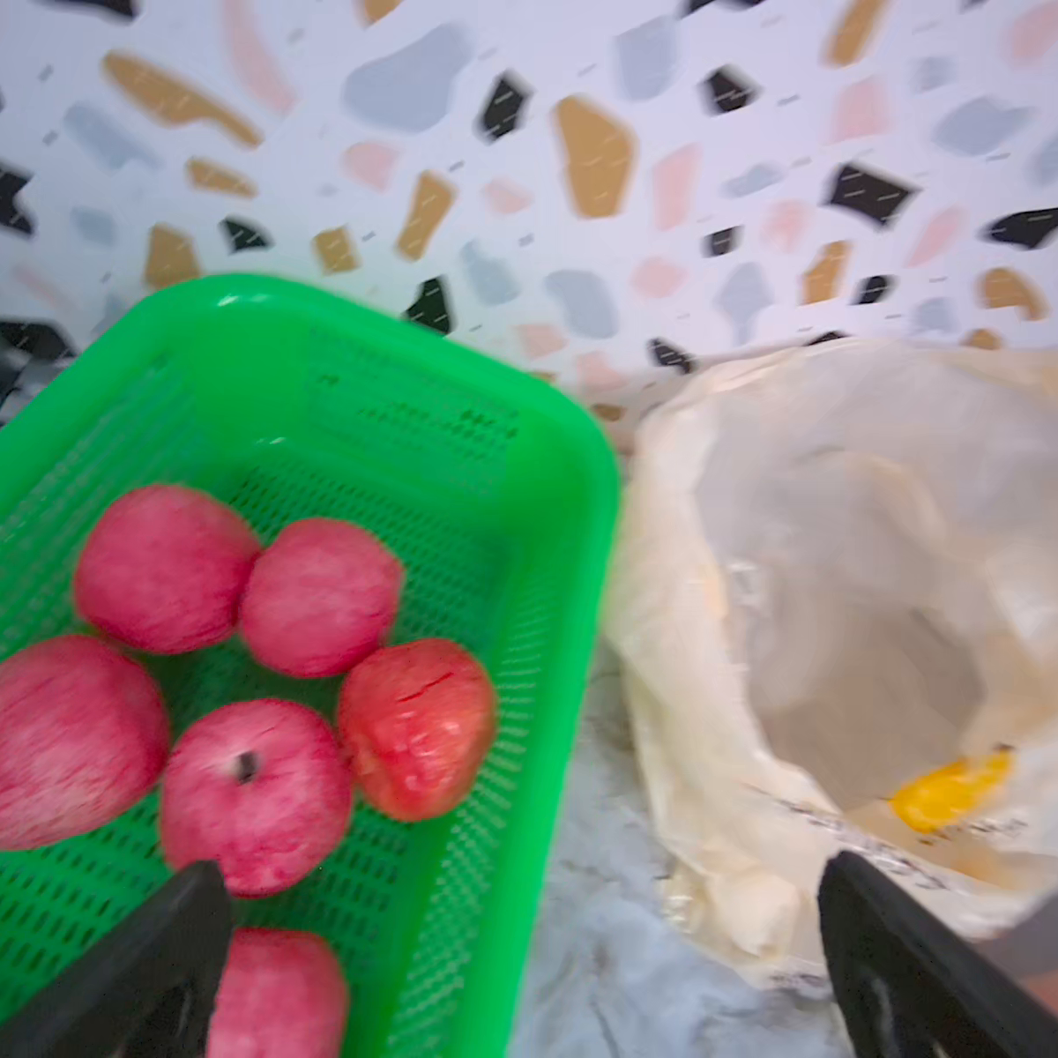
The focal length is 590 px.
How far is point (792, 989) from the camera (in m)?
0.306
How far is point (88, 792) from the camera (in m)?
0.229
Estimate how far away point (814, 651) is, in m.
0.418
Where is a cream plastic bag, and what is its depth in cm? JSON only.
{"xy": [995, 600], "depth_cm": 30.2}
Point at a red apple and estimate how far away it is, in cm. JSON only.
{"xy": [255, 806], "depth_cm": 22.6}
